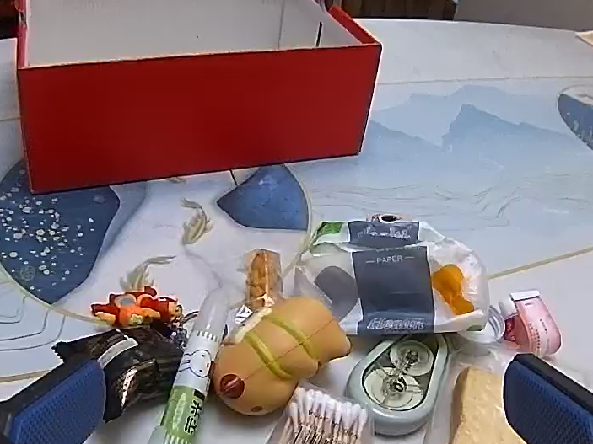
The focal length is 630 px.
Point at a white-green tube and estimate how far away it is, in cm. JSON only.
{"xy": [181, 410], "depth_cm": 30.0}
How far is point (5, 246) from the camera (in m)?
0.408
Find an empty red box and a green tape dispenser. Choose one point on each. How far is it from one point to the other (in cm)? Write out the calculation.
Empty red box: pixel (191, 107), depth ≈ 45.6 cm
Green tape dispenser: pixel (396, 381), depth ≈ 34.8 cm
Gap across the image ≈ 22.0 cm
Depth gap = 45.6 − 34.8 = 10.8 cm
Straight-line distance = √(gap across the image² + depth gap²) = √(22.0² + 10.8²) = 24.5 cm
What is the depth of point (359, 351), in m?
0.382
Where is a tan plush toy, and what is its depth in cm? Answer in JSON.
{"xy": [277, 351], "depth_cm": 32.0}
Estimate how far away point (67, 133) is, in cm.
43.0
